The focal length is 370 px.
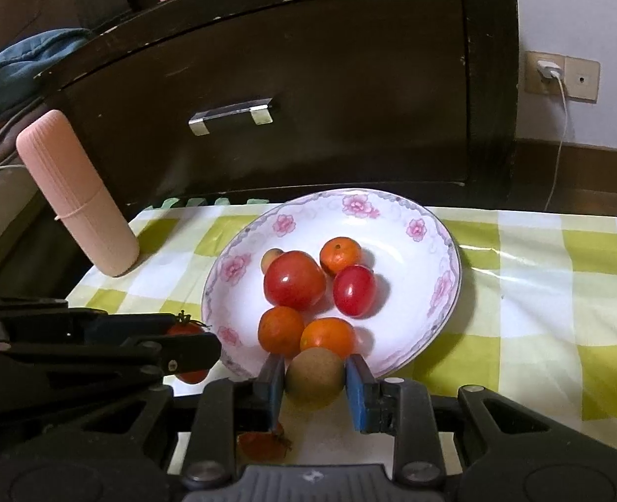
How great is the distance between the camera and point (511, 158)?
313 mm

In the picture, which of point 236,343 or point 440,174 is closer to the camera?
point 236,343

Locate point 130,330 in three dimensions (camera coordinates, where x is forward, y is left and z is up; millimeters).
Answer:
(168, 90, -39)

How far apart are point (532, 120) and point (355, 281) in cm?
64.6

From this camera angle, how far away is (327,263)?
0.867 feet

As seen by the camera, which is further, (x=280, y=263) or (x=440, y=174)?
(x=440, y=174)

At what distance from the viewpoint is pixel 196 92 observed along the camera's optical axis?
341 mm

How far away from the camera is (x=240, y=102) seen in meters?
0.342

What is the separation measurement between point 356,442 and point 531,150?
723 mm

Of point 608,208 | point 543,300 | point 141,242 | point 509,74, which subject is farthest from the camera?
point 608,208

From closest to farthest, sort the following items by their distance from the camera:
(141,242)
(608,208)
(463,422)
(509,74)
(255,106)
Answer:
(463,422), (509,74), (255,106), (141,242), (608,208)

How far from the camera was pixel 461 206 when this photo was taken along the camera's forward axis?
364 millimetres

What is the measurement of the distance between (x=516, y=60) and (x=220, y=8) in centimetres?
25.9

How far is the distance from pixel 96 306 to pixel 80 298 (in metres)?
0.038

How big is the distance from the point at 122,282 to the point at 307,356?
0.293 metres

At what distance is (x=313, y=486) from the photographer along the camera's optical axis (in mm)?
51

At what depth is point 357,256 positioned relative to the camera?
0.261m

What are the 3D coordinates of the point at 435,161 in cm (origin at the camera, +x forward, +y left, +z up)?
(34.2, -12.4, 8.9)

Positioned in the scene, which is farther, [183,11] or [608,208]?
[608,208]

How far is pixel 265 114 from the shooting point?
328 mm

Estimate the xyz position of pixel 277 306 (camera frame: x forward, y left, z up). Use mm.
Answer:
(249, 21, -37)

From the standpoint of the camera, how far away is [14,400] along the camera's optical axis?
65 millimetres

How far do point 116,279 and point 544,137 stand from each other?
0.805 metres
